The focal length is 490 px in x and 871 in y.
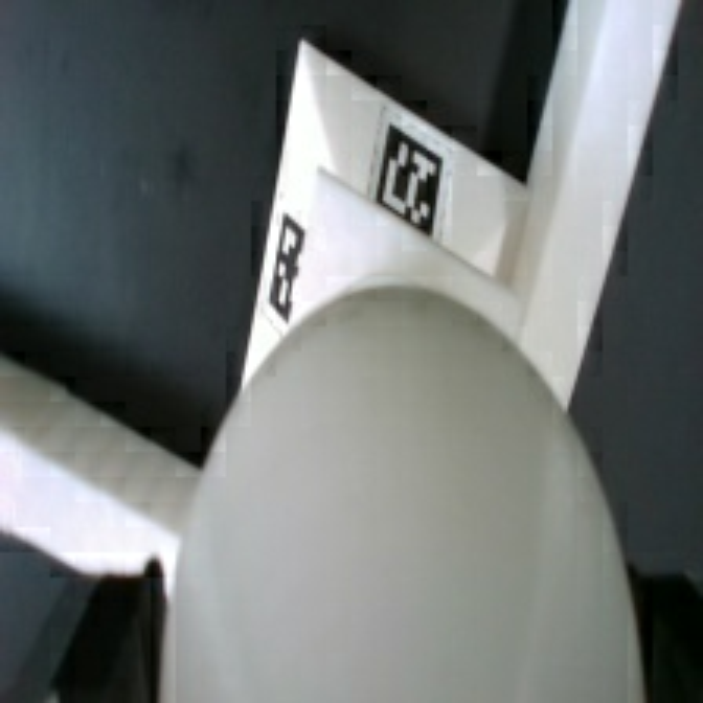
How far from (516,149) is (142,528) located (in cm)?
15.2

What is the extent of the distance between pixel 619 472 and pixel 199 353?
170 millimetres

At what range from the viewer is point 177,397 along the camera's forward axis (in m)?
0.197

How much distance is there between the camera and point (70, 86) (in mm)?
179

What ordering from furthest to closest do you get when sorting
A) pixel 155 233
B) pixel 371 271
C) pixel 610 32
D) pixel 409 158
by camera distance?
pixel 155 233 > pixel 409 158 > pixel 610 32 > pixel 371 271

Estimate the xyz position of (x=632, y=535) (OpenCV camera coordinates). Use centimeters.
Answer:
(11.4, 4.4, 20.5)

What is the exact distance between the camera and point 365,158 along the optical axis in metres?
0.163

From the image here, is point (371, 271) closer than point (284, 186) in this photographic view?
Yes

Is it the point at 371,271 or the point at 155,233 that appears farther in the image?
the point at 155,233

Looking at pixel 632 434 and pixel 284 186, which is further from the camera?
pixel 632 434

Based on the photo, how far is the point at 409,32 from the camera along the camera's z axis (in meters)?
0.175

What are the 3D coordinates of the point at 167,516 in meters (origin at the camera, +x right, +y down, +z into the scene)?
(-0.066, 0.034, 0.174)

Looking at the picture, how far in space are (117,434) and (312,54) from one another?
10.9 centimetres

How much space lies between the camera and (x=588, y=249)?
0.155m

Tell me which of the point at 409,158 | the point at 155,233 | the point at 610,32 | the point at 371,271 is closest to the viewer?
the point at 371,271

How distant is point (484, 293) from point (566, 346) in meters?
0.050

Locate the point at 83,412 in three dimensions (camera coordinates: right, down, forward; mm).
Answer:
(-105, 14, 190)

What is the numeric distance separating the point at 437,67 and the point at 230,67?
0.074 metres

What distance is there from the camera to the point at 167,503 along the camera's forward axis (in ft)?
0.583

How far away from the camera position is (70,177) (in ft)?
0.604

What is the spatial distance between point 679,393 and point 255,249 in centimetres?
16.8

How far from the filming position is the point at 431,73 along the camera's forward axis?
0.177 m

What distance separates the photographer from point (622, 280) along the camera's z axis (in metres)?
0.189
